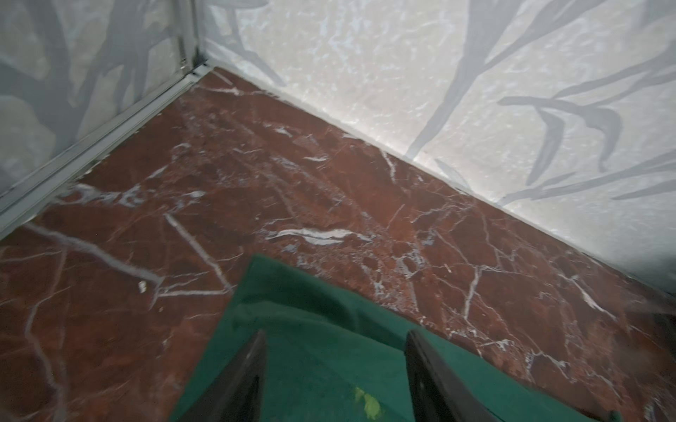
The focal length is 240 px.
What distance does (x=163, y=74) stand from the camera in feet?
1.167

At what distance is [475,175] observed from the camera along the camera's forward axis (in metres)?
0.433

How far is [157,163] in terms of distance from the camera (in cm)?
24.3

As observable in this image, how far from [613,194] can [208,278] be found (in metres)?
0.616

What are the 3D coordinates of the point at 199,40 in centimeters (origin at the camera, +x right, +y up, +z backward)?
(-20.8, 23.9, -35.9)

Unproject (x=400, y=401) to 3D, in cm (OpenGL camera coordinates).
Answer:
(5.7, -16.0, -21.2)

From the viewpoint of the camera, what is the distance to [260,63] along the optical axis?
377 millimetres

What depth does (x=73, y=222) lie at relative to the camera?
0.193 meters

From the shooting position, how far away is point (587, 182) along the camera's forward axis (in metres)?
0.396

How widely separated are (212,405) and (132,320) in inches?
6.64

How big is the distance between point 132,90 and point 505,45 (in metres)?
0.486

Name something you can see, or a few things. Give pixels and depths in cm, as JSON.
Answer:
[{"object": "green cloth", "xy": [321, 365], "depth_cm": 20.4}]

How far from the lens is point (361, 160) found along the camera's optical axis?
0.359m

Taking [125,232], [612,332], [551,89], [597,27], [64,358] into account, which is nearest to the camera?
[64,358]

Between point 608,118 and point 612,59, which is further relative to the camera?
point 608,118

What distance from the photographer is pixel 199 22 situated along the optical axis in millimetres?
345

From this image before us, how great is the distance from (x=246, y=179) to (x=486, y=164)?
1.290ft

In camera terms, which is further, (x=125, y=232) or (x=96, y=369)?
(x=125, y=232)
